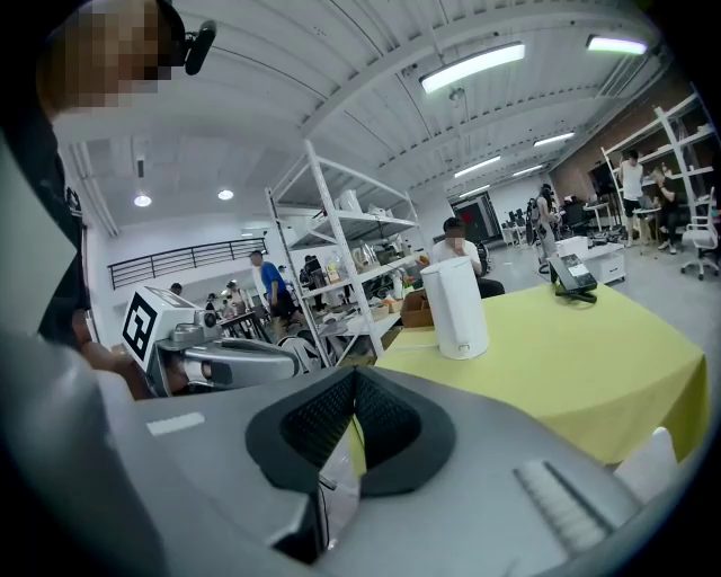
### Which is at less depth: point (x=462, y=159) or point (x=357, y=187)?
point (x=357, y=187)

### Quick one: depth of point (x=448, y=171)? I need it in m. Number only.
3.91

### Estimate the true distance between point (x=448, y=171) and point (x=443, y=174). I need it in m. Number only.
0.17

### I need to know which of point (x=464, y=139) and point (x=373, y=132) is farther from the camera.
point (x=464, y=139)

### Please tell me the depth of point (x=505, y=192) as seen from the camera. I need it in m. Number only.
3.92

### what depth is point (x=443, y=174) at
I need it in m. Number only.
4.02

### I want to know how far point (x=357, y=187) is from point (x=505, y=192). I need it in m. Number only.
5.41

